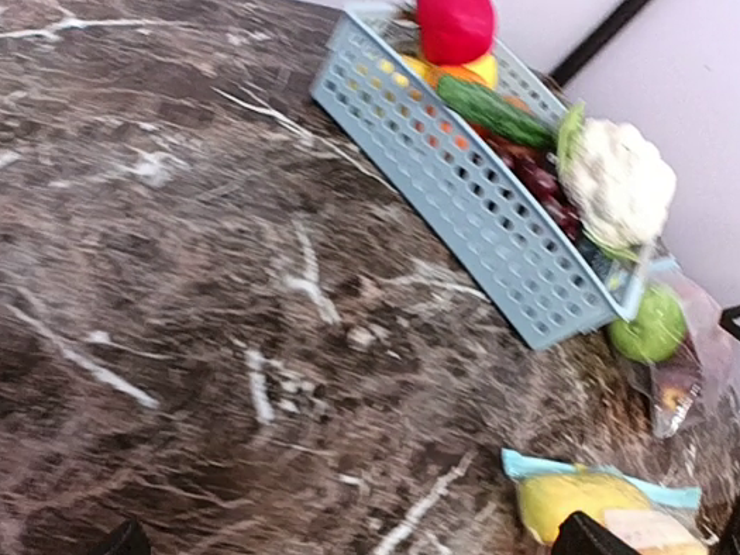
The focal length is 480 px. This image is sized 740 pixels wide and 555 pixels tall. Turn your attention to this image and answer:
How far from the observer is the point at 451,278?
34.5cm

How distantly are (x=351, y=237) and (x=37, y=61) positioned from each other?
0.830ft

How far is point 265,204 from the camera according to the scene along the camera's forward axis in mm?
290

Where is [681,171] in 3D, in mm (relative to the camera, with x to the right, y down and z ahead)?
(527, -182, 690)

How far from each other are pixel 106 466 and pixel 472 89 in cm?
28.8

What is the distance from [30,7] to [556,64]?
84.0 centimetres

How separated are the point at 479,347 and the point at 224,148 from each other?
0.216 meters

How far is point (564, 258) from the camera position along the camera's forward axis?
0.302 m

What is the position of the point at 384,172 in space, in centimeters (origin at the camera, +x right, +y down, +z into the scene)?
(1.1, -8.0, 36.2)

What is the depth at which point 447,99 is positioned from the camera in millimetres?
281

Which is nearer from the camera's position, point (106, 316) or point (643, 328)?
point (106, 316)

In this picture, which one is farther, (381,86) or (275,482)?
(381,86)

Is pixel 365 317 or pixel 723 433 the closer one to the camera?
pixel 365 317

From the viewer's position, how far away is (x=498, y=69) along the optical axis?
454 mm

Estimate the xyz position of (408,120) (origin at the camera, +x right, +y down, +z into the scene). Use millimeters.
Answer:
(26, -107, 317)

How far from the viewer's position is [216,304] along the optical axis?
0.241 meters

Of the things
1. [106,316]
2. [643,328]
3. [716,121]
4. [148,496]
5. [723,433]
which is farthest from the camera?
[716,121]

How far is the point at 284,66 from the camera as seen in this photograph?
37.5 centimetres

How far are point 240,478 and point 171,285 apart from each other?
0.336 ft

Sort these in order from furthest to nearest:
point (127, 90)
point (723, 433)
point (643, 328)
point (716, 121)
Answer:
point (716, 121) > point (723, 433) > point (643, 328) > point (127, 90)

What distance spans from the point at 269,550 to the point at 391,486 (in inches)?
2.93

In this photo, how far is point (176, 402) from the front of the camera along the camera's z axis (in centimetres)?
20.5

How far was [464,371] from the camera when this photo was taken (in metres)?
0.306
